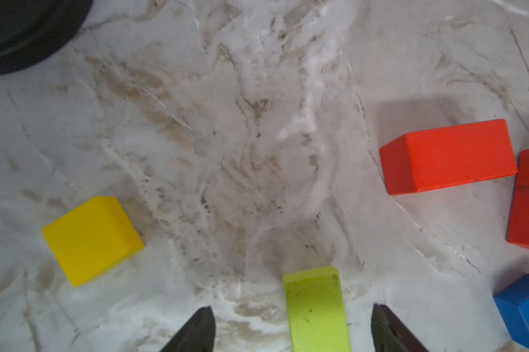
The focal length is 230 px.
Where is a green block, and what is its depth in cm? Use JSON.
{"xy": [316, 308], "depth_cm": 12.2}
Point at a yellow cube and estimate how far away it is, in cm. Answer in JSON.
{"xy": [92, 237], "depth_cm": 11.2}
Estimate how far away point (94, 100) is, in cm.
13.1
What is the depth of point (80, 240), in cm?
11.2
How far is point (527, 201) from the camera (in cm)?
14.8
